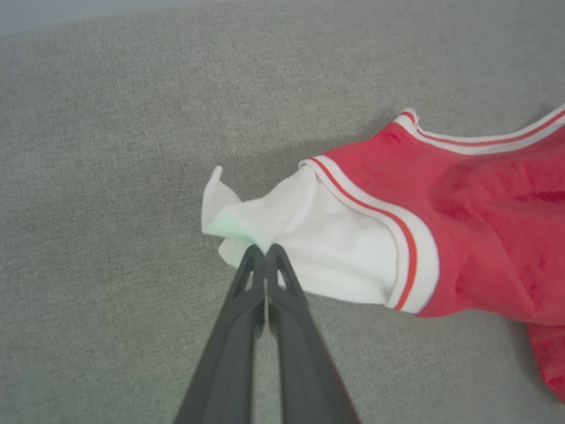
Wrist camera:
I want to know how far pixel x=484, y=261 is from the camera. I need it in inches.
6.0 in
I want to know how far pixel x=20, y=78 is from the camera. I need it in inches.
6.8 in
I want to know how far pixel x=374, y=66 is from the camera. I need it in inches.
9.0 in
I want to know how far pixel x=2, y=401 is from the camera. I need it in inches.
5.4 in
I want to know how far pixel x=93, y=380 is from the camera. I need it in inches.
5.9 in
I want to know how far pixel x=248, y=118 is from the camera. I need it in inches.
7.7 in
